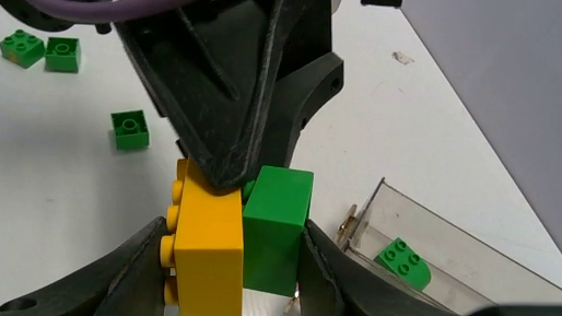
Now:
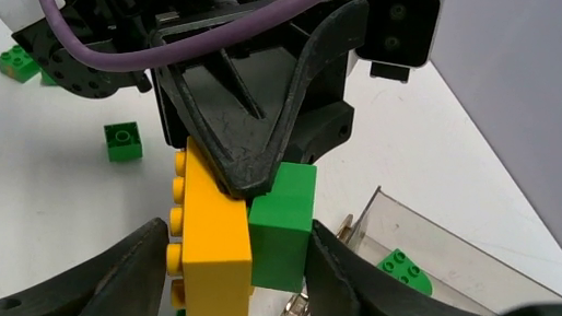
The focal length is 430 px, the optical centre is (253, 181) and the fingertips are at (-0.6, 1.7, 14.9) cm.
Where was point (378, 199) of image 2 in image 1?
[382, 190]
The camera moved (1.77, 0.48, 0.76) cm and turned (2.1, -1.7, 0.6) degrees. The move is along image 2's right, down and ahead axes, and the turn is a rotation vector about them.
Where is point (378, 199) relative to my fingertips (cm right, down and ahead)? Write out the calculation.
Same point in image 1: (382, 190)
Lens distortion: small
Without the rotation = (382, 190) rotated by (-2.1, 1.7, -0.6) degrees = (396, 205)
Parallax in x = 396 - 378 = 18 px
Pixels from centre = 396 - 253 = 143 px
Depth = (focal length * move right - pixels from centre * move ahead) / parallax = (430 * 1.77 - 143 * 0.76) / 18 = (761.1 - 108.68) / 18 = 652.42 / 18 = 36.2 cm
Right of the camera = (x - centre x) * depth / focal length = (378 - 253) * 36.2 / 430 = 10.5 cm
Down from the camera = (y - centre y) * depth / focal length = (199 - 181) * 36.2 / 430 = 1.5 cm
Offset = (right, down, depth) - fingertips = (10.5, 1.5, 36.2) - (-0.6, 1.7, 14.9) = (11.1, -0.2, 21.3) cm
Between the fingers? no
